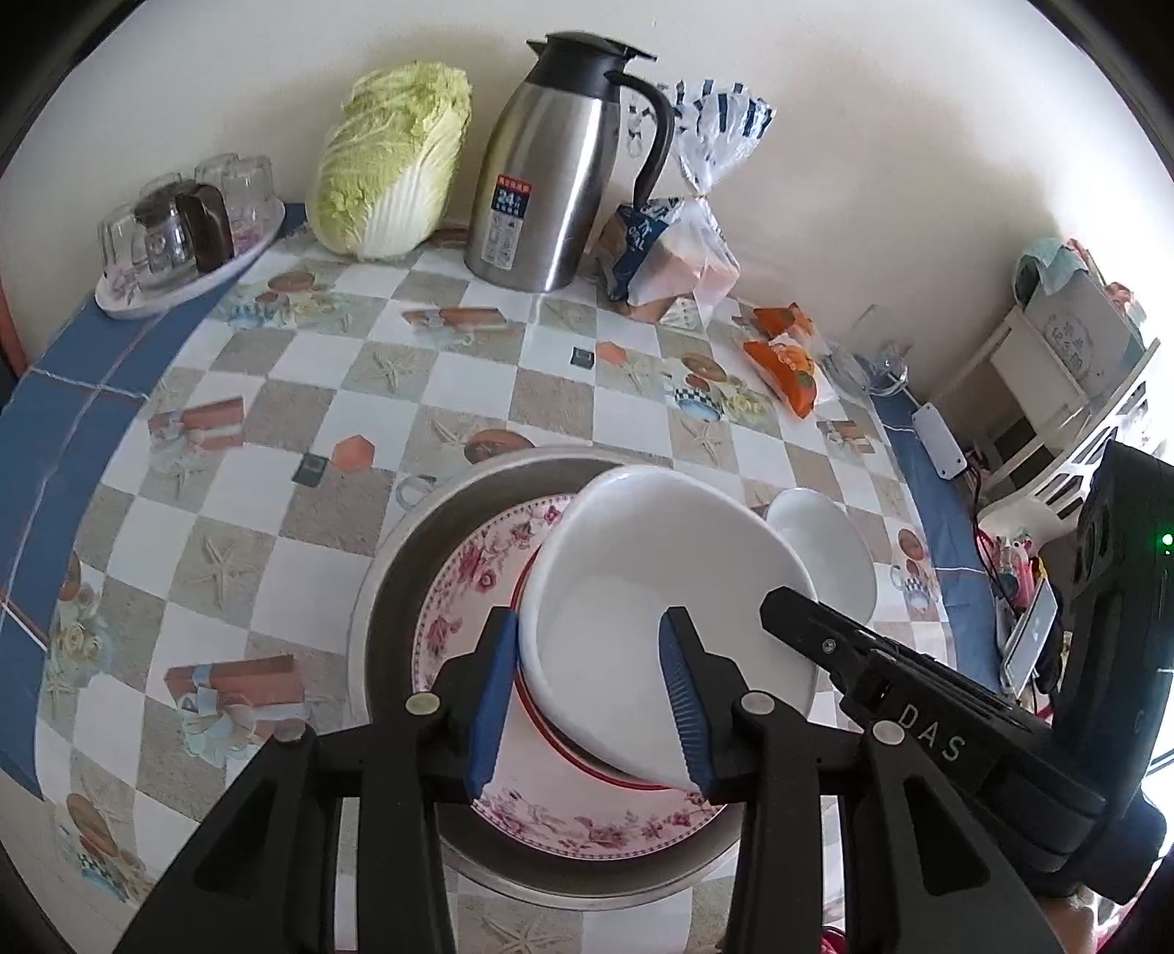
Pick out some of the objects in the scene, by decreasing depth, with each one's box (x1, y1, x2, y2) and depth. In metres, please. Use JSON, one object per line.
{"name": "orange snack packet", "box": [751, 302, 814, 339], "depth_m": 0.506}
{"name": "drinking glass", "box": [869, 339, 912, 397], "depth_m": 0.470}
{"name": "orange snack packet", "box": [743, 339, 817, 418], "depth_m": 0.434}
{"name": "plastic bread bag", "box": [595, 79, 773, 321], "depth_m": 0.374}
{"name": "large metal basin", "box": [348, 448, 742, 910], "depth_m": 0.179}
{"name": "pink floral plate", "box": [412, 495, 720, 861], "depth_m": 0.173}

